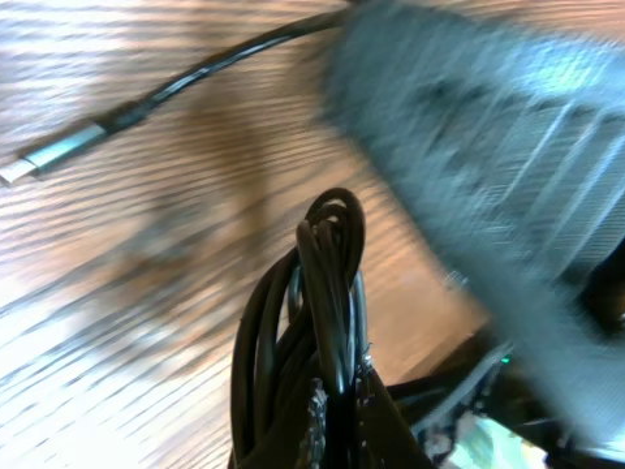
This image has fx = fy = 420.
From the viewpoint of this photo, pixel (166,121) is 15.0 cm away.
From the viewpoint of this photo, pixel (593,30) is 37.5 cm away.
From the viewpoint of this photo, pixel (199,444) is 20.2 cm away.
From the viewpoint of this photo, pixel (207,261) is 17.6 cm away.
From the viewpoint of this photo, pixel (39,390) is 14.8 cm away.
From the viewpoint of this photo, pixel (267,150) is 17.9 cm away.
